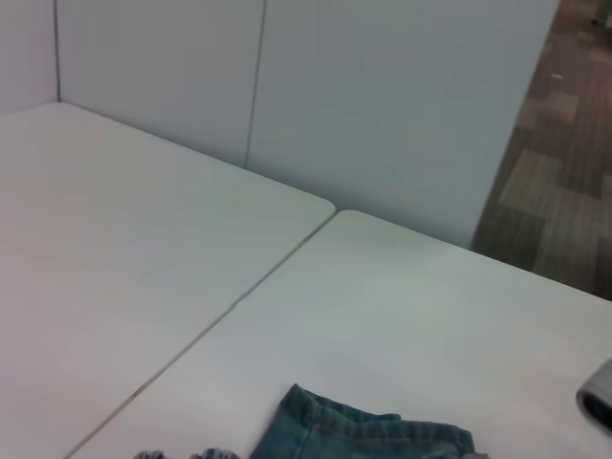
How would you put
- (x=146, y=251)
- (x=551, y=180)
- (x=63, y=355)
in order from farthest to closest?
(x=551, y=180), (x=146, y=251), (x=63, y=355)

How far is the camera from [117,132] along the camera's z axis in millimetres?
1006

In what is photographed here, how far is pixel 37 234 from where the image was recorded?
0.71 m

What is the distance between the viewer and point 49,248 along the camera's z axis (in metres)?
0.69

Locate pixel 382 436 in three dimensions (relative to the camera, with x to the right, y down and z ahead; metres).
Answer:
(0.073, 0.180, 0.516)

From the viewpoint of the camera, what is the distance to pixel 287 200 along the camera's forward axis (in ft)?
2.90

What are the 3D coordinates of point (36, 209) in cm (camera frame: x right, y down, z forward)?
(-33.8, -2.9, 75.6)

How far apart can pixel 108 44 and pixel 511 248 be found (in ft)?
6.26

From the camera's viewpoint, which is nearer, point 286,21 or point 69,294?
point 69,294

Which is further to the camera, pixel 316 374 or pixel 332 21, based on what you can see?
pixel 332 21

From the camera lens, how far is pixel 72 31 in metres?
1.00

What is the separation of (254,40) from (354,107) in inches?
7.04

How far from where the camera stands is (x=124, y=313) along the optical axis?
61.0 cm

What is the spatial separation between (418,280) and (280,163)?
0.32 m

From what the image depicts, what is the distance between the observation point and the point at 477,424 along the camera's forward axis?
55.0 cm

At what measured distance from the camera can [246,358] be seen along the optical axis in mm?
579

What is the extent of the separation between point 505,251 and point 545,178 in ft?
3.13

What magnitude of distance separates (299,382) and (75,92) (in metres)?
0.76

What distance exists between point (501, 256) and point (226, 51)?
5.818ft

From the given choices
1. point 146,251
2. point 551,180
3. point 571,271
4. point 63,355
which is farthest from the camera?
point 551,180

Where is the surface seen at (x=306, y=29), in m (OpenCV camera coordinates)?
(0.009, -0.285, 0.820)

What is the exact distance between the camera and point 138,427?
48.9 cm
